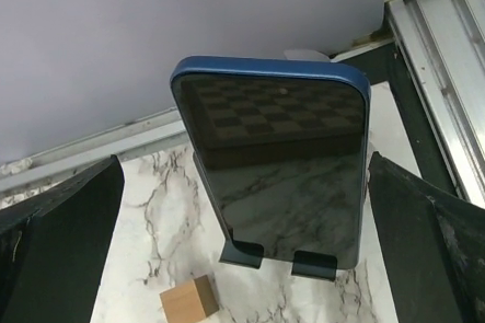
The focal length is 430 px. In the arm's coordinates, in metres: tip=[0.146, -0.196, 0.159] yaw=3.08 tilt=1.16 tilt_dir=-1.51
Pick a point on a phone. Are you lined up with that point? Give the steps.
Phone: at (280, 123)
Where the gripper would land if lowered straight down: (270, 182)
Gap right in the picture ~ 0.013 m
Gap up in the picture ~ 0.017 m
Picture right, in the arm's axes = (cos(yaw), sin(yaw)) = (cos(3.08), sin(3.08)) = (-0.998, 0.062)
Picture up, in the arm's axes = (-sin(yaw), cos(yaw)) = (-0.062, -0.998)
Move = gap right * picture right + gap up * picture up = 0.013 * (-0.998, 0.062) + 0.017 * (-0.062, -0.998) = (-0.014, -0.016) m
Goal = tip + move = (0.146, -0.196) + (-0.014, -0.016) = (0.132, -0.212) m
Length of the move = sqrt((-0.014)**2 + (-0.016)**2) = 0.021 m
Lined up (within 0.02 m)? 0.021 >= 0.02, so no
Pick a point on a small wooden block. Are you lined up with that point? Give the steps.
Small wooden block: at (188, 304)
Where the gripper would land if lowered straight down: (270, 182)
Gap right in the picture ~ -0.073 m
Gap up in the picture ~ -0.063 m
Picture right, in the arm's axes = (cos(yaw), sin(yaw)) = (cos(3.08), sin(3.08)) = (-0.998, 0.062)
Picture up, in the arm's axes = (-sin(yaw), cos(yaw)) = (-0.062, -0.998)
Move = gap right * picture right + gap up * picture up = -0.073 * (-0.998, 0.062) + (-0.063) * (-0.062, -0.998) = (0.077, 0.058) m
Goal = tip + move = (0.146, -0.196) + (0.077, 0.058) = (0.223, -0.138) m
Length of the move = sqrt(0.077**2 + 0.058**2) = 0.096 m
Lined up (within 0.02 m)? 0.096 >= 0.02, so no
